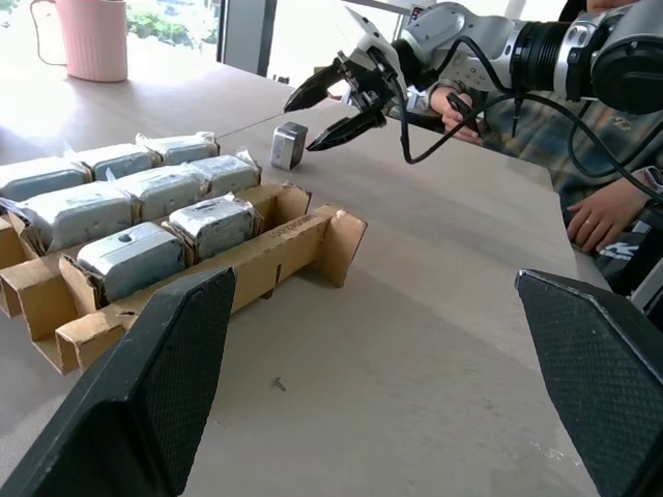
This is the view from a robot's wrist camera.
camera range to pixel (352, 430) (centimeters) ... 18
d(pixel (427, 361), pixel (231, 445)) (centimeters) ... 12
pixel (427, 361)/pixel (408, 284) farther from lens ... pixel (408, 284)
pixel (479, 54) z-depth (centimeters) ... 36
